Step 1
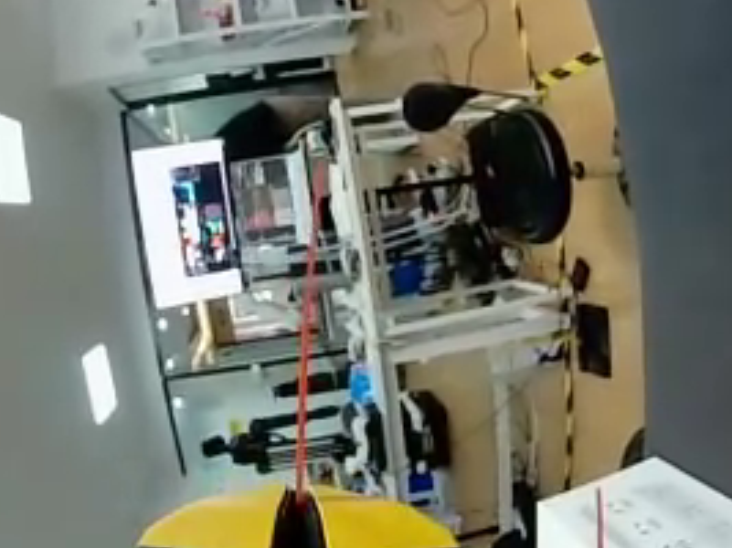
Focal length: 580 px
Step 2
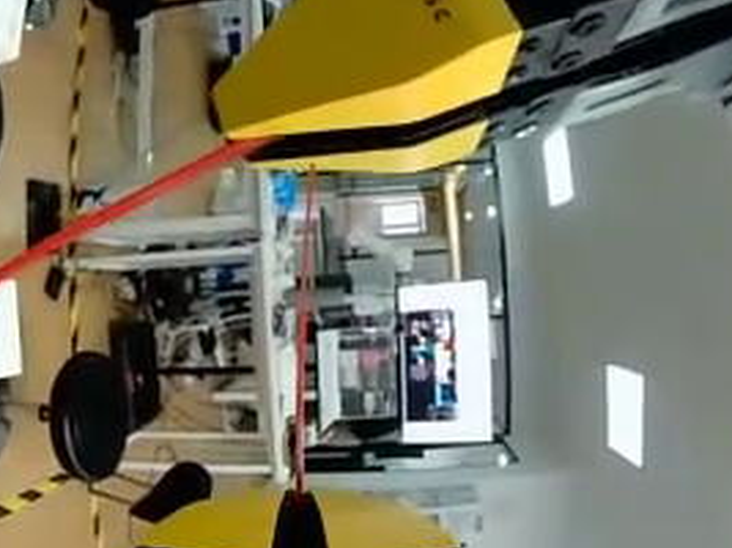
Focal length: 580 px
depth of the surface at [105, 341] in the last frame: 2.1 m.
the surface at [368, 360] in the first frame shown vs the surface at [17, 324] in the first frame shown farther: The surface at [17, 324] in the first frame shown.
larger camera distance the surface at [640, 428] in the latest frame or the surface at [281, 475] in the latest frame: The surface at [640, 428] in the latest frame.
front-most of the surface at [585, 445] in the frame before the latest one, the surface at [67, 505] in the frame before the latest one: The surface at [585, 445] in the frame before the latest one.
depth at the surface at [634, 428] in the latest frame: 3.3 m.
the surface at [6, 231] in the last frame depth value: 1.5 m.
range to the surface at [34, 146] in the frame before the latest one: 3.6 m.
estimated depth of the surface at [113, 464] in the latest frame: 1.3 m.
